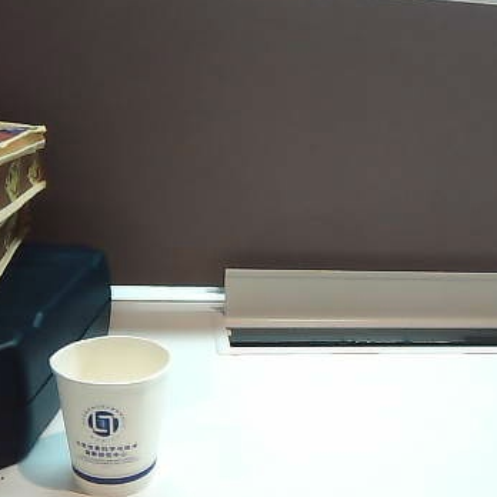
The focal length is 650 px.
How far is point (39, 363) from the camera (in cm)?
45.2
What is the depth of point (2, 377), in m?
0.42
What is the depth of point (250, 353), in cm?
63.8
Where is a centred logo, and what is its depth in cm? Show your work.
Position in the image: (103, 422)
Endpoints: (84, 422), (123, 422)
Span in pixels = 123 - 84 = 39 px
Actual span ≈ 2.3 cm
Distance = focal length · actual span / span in pixels = 650 · 2.3 / 39 = 38.3 cm
